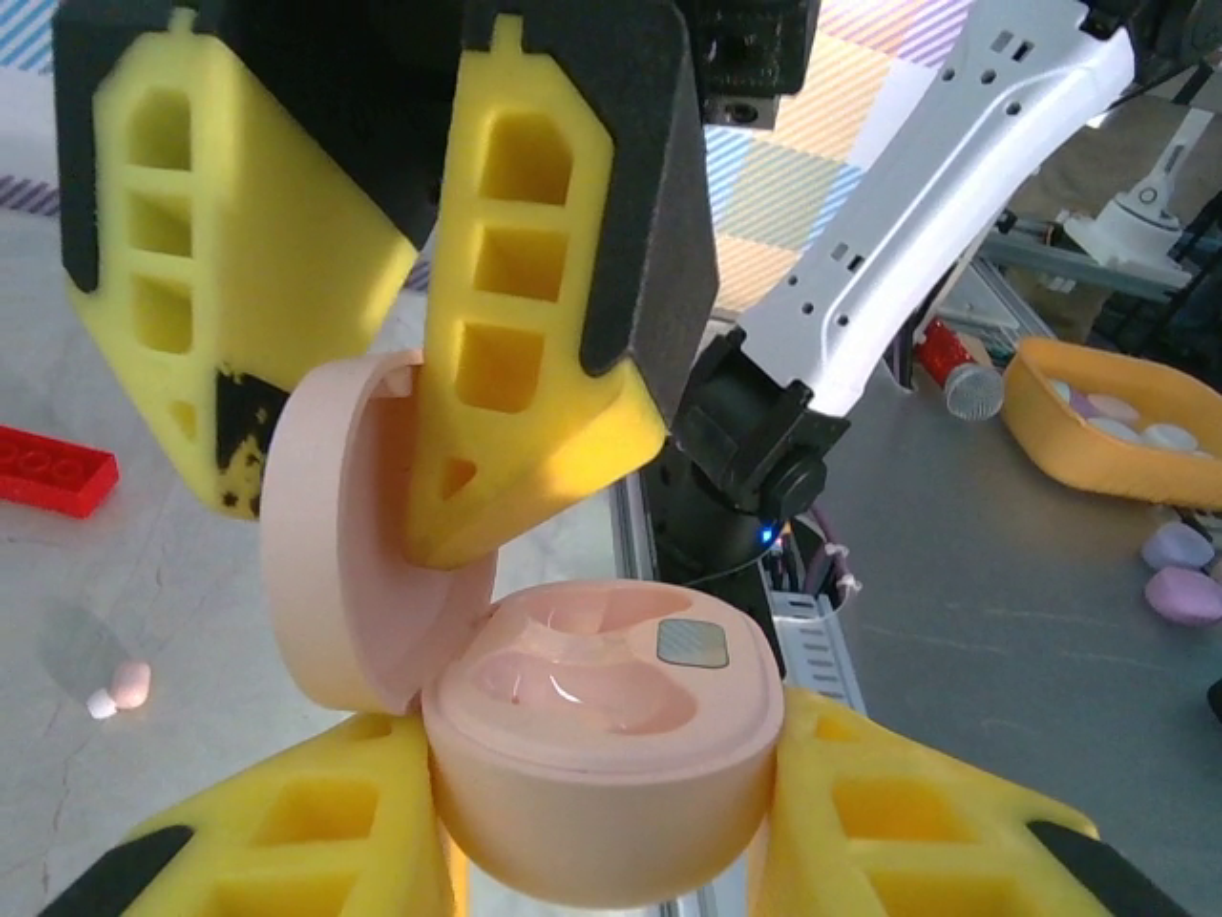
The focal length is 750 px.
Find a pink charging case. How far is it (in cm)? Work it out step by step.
Location: (604, 715)
Endpoints: (267, 469), (746, 846)
Size in the image = √((746 − 267)² + (846 − 469)²) = 610 px
True size ≈ 5.9 cm
Depth = focal length × true size / size in the image = 750 × 5.9 / 610 = 7.3 cm
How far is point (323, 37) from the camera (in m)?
0.103
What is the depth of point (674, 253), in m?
0.091
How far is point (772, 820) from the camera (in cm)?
7.1
